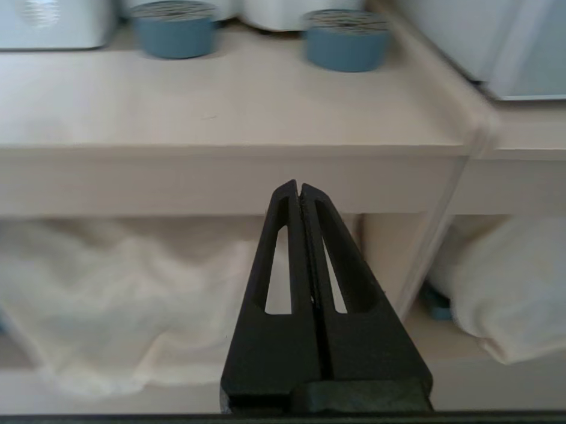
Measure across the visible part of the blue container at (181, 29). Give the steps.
Actual span ~ 11.0 cm
Endpoints: (135, 29), (214, 29)
Span in pixels = 214 - 135 = 79 px
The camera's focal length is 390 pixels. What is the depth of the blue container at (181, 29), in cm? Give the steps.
Distance = focal length * actual span / span in pixels = 390 * 11.0 / 79 = 54.3 cm
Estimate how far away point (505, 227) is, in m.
0.649
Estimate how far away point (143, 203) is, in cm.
44.8
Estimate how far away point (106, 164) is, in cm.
40.7
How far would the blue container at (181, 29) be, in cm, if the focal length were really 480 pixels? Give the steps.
Distance = focal length * actual span / span in pixels = 480 * 11.0 / 79 = 66.8 cm
